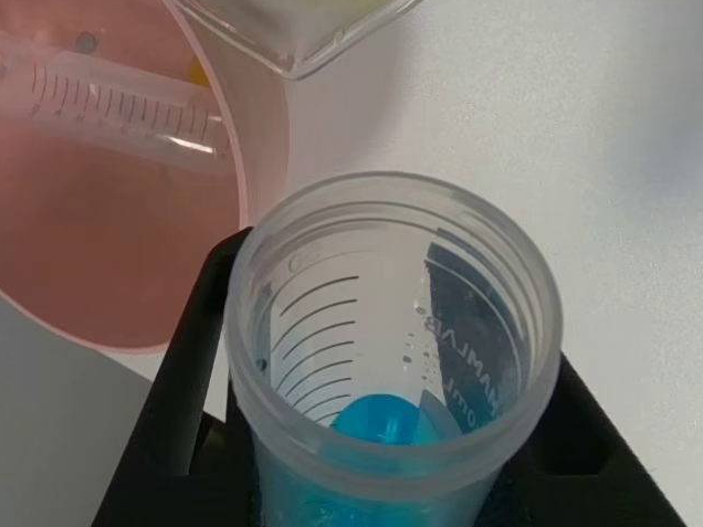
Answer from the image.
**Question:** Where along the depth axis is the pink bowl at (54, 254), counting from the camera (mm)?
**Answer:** 267mm

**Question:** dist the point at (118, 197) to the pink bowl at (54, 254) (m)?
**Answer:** 0.035m

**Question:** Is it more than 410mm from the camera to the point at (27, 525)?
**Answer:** yes

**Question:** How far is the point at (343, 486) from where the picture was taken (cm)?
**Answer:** 7.7cm

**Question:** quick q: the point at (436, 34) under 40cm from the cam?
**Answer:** yes

